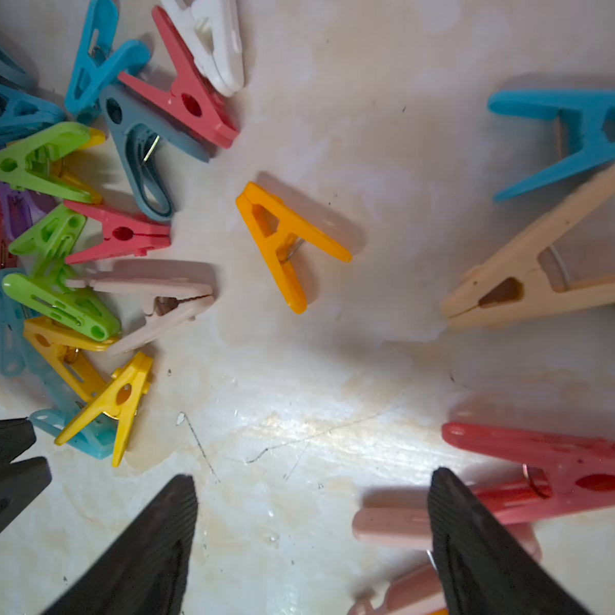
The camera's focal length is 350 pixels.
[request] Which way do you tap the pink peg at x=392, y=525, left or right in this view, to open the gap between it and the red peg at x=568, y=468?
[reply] Left
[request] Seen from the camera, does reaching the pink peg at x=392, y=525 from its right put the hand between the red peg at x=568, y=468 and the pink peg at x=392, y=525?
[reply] Yes
